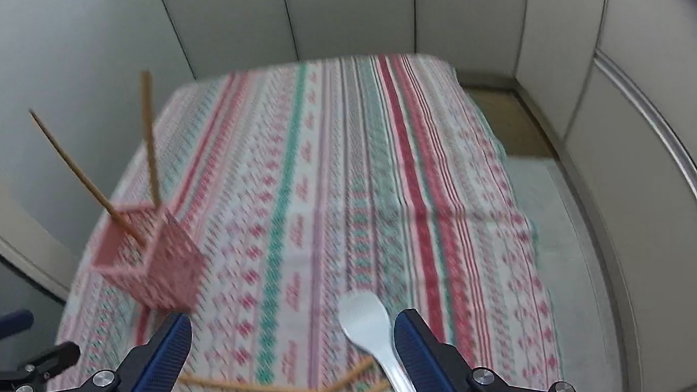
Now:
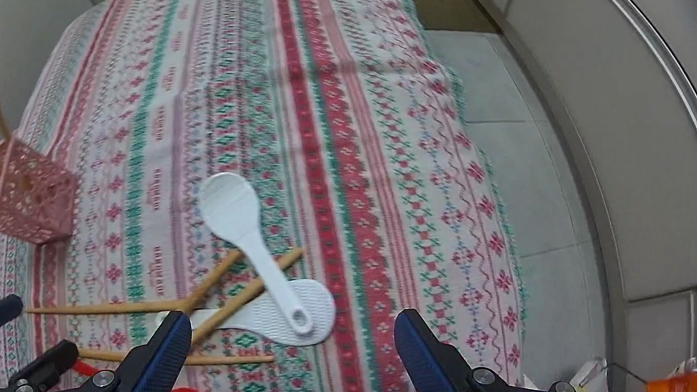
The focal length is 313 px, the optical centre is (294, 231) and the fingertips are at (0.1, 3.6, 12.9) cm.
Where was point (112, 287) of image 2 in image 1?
[238, 368]
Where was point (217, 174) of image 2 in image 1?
[357, 292]
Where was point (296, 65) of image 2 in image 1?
[420, 204]
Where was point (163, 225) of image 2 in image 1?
[301, 325]
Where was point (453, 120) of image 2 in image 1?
[532, 266]
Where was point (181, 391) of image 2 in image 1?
out of view
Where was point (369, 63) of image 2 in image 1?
[474, 211]
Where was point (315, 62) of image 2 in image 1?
[435, 204]
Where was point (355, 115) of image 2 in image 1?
[465, 257]
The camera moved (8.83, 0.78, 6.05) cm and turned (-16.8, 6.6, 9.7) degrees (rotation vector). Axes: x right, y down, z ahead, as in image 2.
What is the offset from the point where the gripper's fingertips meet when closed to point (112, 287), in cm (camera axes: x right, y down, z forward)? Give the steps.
Same point in image 1: (238, 368)
Lens distortion: too large to triangulate
Estimated depth ≈ 23.7 cm
Right of the camera ≈ -15.9 cm
Down from the camera ≈ 4.9 cm
Offset = (right, down, depth) - fingertips = (-15.9, 4.9, 23.7) - (0.1, 3.6, 12.9) = (-16.0, 1.3, 10.8) cm
Would closing now pinch that exact spot? no
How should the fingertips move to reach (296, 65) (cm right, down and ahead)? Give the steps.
Same point in image 1: (420, 204)
Lens distortion: too large to triangulate
Estimated depth ≈ 25.6 cm
Right of the camera ≈ 0.2 cm
Down from the camera ≈ -15.2 cm
Offset = (right, down, depth) - fingertips = (0.2, -15.2, 25.6) - (0.1, 3.6, 12.9) = (0.1, -18.8, 12.7) cm
Would closing now pinch that exact spot? no
